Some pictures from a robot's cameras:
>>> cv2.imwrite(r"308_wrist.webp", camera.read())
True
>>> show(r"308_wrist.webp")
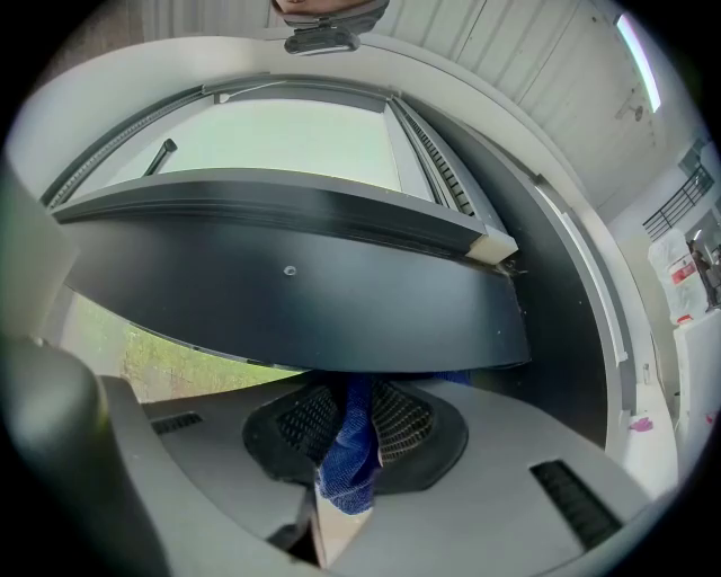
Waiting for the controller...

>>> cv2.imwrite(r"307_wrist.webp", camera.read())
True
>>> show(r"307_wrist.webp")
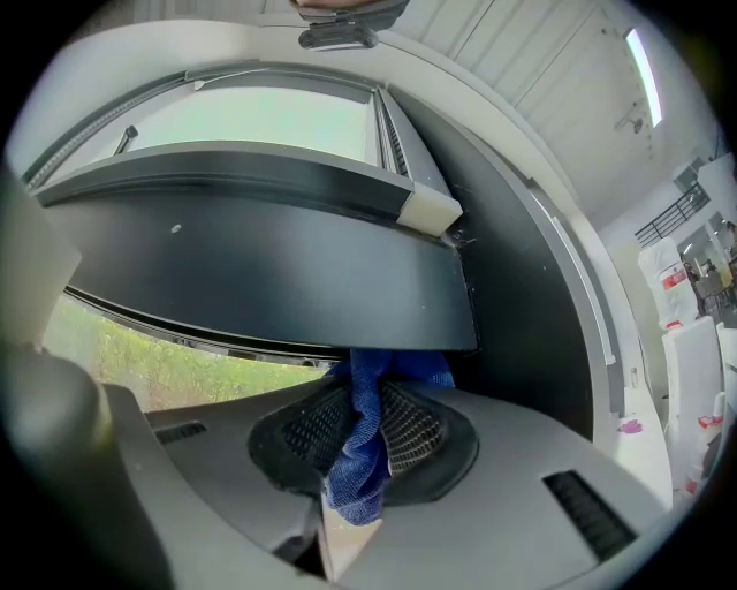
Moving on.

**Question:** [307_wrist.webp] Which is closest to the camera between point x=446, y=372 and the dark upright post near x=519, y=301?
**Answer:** That would be the dark upright post near x=519, y=301.

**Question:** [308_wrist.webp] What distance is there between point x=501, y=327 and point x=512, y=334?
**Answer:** About 11 millimetres apart.

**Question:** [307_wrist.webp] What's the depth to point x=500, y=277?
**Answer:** Point x=500, y=277 sits about 75 millimetres away.

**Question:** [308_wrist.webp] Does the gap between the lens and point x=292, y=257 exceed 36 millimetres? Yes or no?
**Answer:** Yes

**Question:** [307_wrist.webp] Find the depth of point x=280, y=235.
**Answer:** About 67 millimetres.

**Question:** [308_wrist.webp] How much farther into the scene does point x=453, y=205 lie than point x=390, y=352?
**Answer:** That's about 60 millimetres.

